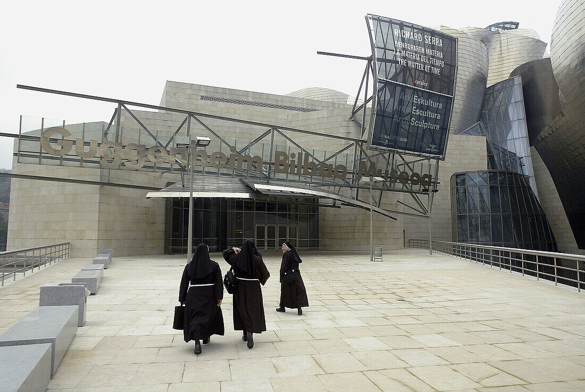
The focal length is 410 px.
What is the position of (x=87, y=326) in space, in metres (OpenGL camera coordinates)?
(-3.84, -2.44, -7.75)

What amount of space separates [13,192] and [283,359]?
92.6ft

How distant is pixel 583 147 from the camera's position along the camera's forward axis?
31.3 meters

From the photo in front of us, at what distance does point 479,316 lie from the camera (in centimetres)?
909

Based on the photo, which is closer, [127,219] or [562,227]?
[127,219]

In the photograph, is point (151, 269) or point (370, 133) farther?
point (370, 133)

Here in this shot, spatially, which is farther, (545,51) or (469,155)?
(545,51)

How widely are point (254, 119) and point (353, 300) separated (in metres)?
31.5

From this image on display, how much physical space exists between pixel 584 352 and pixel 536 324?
6.83 feet

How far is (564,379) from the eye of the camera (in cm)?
505

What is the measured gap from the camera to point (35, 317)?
5.94 metres

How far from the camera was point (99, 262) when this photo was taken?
16234mm

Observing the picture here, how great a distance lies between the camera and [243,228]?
31.1 metres

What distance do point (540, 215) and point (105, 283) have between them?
3607 cm

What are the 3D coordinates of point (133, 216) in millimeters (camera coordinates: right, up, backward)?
(-10060, -1293, -26172)

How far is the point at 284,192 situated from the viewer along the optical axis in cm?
2445

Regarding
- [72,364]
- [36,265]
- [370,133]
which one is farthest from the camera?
[370,133]

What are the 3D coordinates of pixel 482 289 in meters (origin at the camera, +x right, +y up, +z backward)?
(6.07, -2.98, -13.23)

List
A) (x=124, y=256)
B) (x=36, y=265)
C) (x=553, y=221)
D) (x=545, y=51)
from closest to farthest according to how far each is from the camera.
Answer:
(x=36, y=265) < (x=124, y=256) < (x=553, y=221) < (x=545, y=51)

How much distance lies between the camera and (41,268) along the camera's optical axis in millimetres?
17812

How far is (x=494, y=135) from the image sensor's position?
165ft

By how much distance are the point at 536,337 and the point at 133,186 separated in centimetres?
2237

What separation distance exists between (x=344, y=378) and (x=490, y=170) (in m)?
35.0
